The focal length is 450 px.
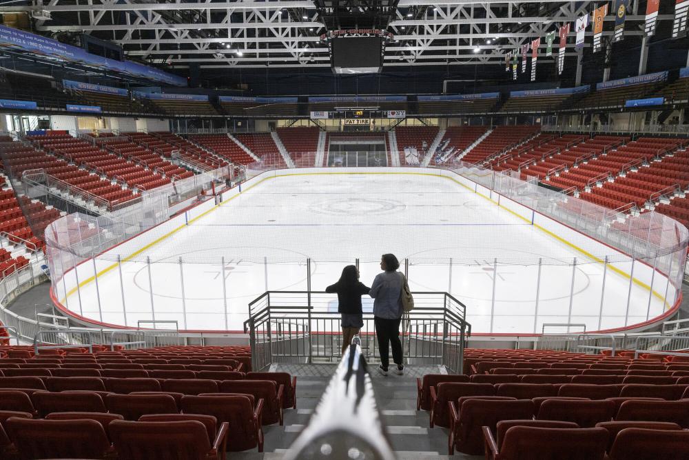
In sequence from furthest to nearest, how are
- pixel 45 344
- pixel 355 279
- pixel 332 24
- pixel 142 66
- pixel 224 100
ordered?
pixel 224 100 → pixel 142 66 → pixel 332 24 → pixel 45 344 → pixel 355 279

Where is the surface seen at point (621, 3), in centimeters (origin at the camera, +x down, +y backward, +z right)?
(-871, -1727, 1063)

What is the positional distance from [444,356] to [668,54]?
3107cm

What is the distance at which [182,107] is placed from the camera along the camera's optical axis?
125 feet

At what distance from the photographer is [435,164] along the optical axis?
33.8m

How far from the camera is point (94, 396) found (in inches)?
115

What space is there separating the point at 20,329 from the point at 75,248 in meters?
2.09

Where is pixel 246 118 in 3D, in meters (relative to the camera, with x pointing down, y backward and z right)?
(-10.64, -42.84, -9.36)

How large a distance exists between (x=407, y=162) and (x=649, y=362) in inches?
1135

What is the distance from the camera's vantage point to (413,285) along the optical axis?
36.5 ft

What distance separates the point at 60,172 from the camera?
1961cm

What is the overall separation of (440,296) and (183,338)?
566 cm

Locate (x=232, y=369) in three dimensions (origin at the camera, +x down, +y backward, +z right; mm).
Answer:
(1420, -4586, -1143)

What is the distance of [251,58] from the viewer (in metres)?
33.8

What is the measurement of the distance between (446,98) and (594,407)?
42.7m

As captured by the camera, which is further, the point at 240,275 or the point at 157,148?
the point at 157,148

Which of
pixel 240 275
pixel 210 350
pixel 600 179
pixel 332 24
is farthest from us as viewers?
pixel 600 179

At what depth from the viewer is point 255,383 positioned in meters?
3.45

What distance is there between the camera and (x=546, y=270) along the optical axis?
1208 centimetres

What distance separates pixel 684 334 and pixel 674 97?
19.3m

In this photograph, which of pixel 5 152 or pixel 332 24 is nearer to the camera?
pixel 332 24

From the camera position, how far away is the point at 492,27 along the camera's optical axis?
95.6 feet

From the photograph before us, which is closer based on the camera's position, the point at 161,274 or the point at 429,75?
the point at 161,274
